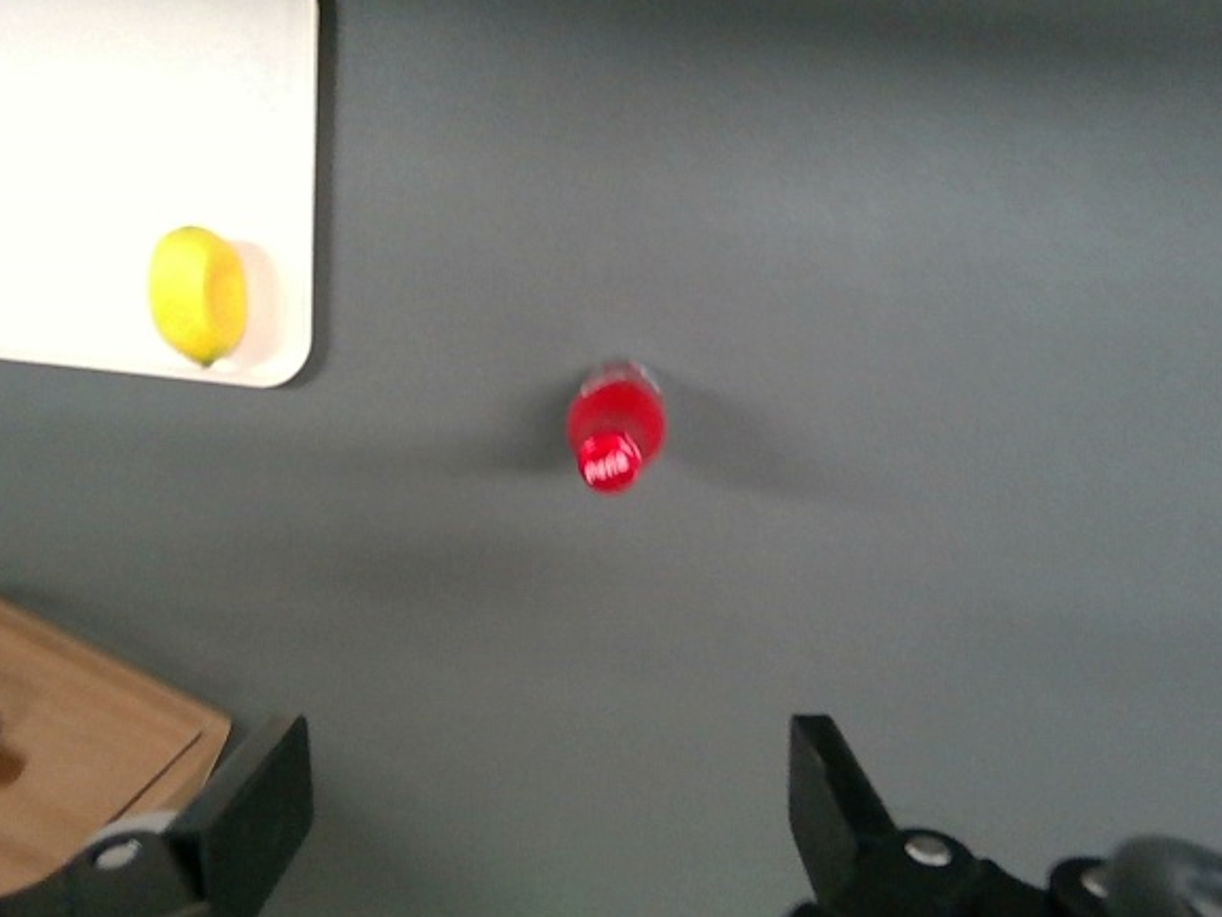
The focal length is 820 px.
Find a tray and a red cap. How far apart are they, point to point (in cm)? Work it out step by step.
Tray: pixel (113, 90), depth ~ 50.5 cm
Red cap: pixel (608, 458), depth ~ 35.3 cm
Difference across the image ~ 38.3 cm
Depth difference = 50.5 - 35.3 = 15.2 cm
Straight-line distance = sqrt(difference across the image**2 + depth difference**2) = sqrt(38.3**2 + 15.2**2) = 41.2 cm
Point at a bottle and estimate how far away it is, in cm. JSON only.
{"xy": [617, 418], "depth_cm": 37.8}
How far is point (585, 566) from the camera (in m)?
0.559
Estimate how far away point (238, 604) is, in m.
0.583
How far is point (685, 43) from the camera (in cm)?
48.0
